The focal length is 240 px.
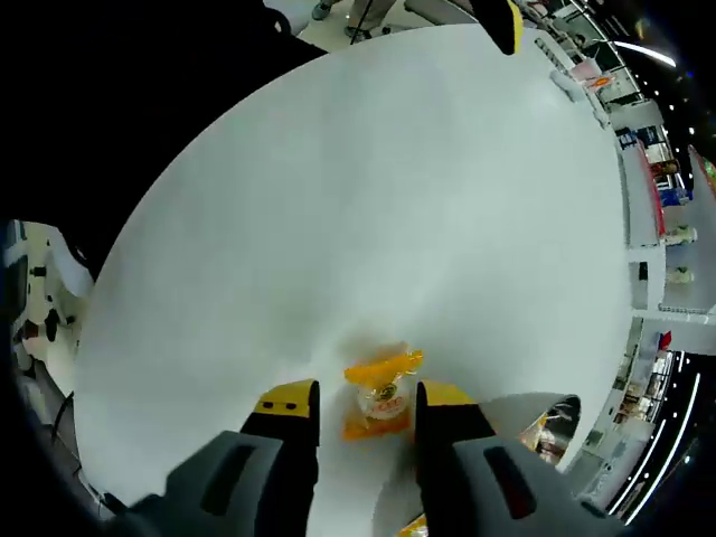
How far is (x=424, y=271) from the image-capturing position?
0.517 feet

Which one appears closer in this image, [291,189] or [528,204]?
[291,189]

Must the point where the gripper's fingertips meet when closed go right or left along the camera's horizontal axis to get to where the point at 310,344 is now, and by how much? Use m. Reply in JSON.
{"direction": "left", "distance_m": 0.046}

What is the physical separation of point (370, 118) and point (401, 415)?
0.21 m

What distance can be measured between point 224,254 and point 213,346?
0.06 m

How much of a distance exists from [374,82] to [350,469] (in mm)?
317

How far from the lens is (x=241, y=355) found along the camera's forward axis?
122 millimetres

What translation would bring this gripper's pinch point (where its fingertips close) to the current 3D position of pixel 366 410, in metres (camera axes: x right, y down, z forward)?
(-0.012, 0.032, 0.001)

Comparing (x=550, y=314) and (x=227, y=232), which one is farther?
(x=550, y=314)

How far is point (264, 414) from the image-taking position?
69 millimetres

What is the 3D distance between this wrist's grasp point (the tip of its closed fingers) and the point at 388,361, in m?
0.007

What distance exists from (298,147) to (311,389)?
13.8 cm

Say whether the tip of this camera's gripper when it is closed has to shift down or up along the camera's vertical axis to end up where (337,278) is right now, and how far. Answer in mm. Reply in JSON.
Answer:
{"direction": "up", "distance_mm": 51}

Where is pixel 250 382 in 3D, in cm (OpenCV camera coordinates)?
(-7.4, 7.0, 12.3)

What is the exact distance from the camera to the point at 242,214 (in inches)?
4.82

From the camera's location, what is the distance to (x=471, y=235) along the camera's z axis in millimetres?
171

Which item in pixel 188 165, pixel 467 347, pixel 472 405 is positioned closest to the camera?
pixel 472 405

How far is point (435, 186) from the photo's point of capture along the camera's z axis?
0.16 metres

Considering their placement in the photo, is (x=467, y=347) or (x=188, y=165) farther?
(x=467, y=347)

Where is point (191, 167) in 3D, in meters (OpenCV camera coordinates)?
(-0.114, -0.066, 0.110)

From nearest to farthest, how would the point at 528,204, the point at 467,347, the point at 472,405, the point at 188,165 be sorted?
the point at 472,405 → the point at 188,165 → the point at 467,347 → the point at 528,204

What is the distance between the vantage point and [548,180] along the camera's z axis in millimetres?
216

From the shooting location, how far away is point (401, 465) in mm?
156

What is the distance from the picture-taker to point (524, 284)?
19.3cm

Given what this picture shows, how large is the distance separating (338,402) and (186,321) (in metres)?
0.11

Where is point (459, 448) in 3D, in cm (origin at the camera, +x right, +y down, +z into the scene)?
(2.7, 5.4, 5.2)

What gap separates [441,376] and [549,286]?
0.554 feet
